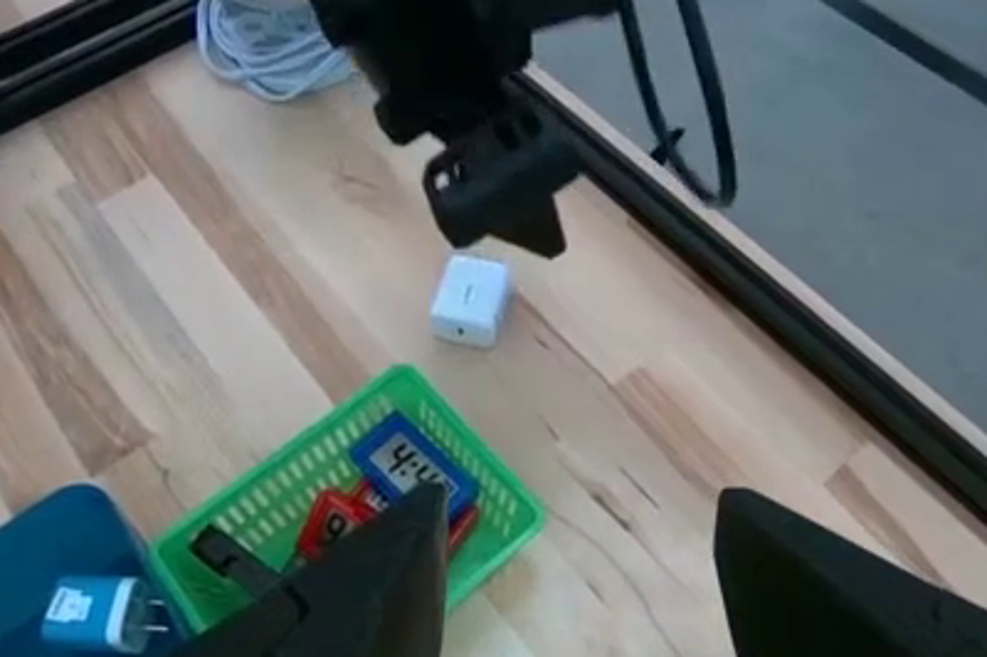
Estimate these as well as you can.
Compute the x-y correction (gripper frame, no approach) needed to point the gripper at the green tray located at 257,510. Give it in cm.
13.7 left, then 14.3 down
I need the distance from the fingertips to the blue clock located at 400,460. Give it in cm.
31.2
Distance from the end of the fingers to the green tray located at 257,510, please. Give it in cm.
32.4
